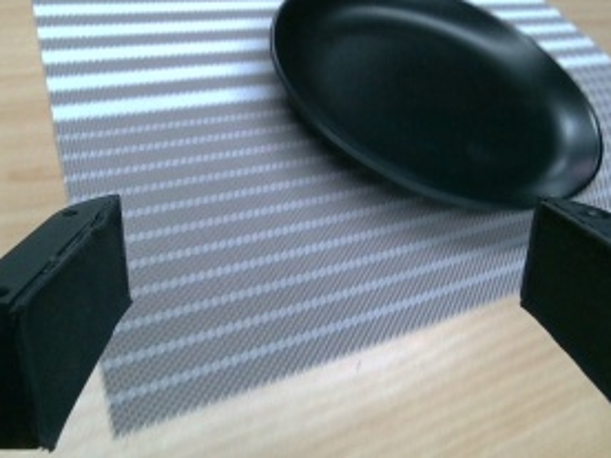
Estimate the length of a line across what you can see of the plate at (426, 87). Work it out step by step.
True size: about 20.5 cm
Edge pixels: (278, 16), (595, 174)
Apparent size = sqrt((595 - 278)^2 + (174 - 16)^2) = 354 px
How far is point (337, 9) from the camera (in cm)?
33.3
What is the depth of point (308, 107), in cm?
24.9
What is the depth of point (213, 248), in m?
0.216
